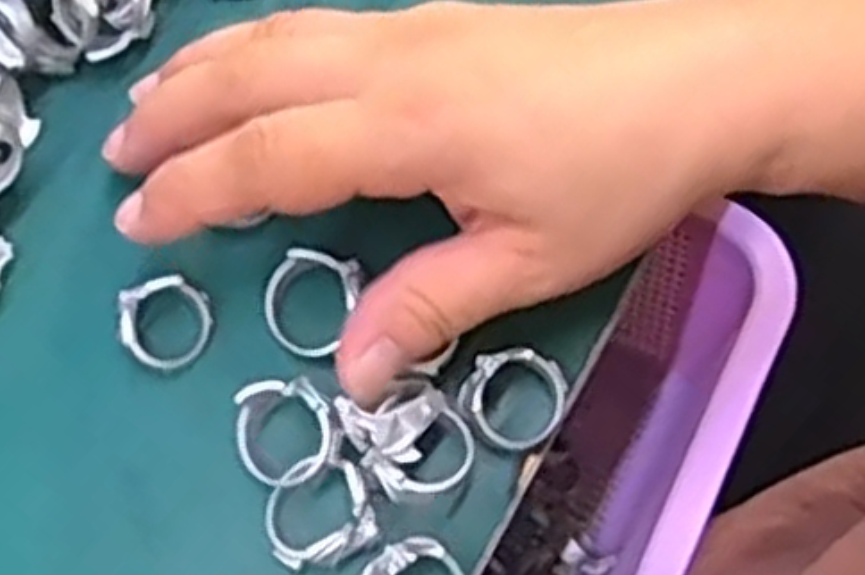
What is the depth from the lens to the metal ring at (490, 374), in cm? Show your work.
Edge pixels: (456, 399), (567, 398)
Physical span parallel to the image plane ≈ 2.6 cm
Span in pixels = √((567 - 456)² + (399 - 398)²) = 111 px
Focal length ≈ 1230 px
Depth = focal length × physical span / span in pixels = 1230 × 2.6 / 111 = 28.8 cm
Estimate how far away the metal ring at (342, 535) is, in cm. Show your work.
Edge pixels: (267, 540), (372, 498)
Physical span parallel to the image plane ≈ 2.6 cm
Span in pixels = √((372 - 267)² + (540 - 498)²) = 113 px
Depth = focal length × physical span / span in pixels = 1230 × 2.6 / 113 = 28.3 cm
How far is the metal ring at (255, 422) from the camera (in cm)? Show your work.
Edge pixels: (278, 379), (278, 490)
Physical span parallel to the image plane ≈ 2.6 cm
Span in pixels = 490 - 379 = 111 px
Depth = focal length × physical span / span in pixels = 1230 × 2.6 / 111 = 28.8 cm
